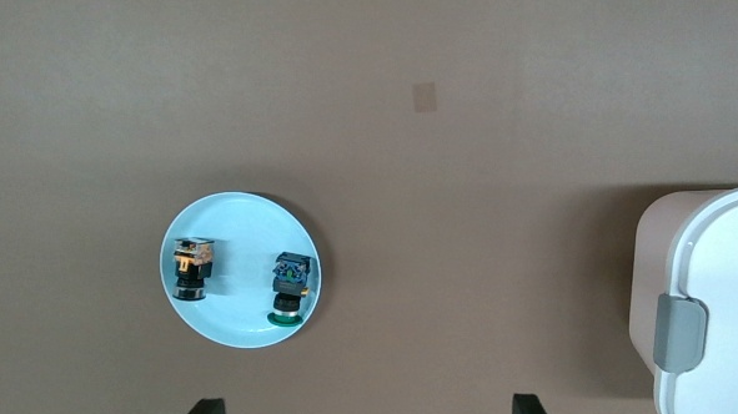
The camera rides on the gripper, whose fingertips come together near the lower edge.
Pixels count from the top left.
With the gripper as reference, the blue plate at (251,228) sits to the left.
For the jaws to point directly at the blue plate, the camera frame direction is up.
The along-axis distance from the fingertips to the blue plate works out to 38cm.
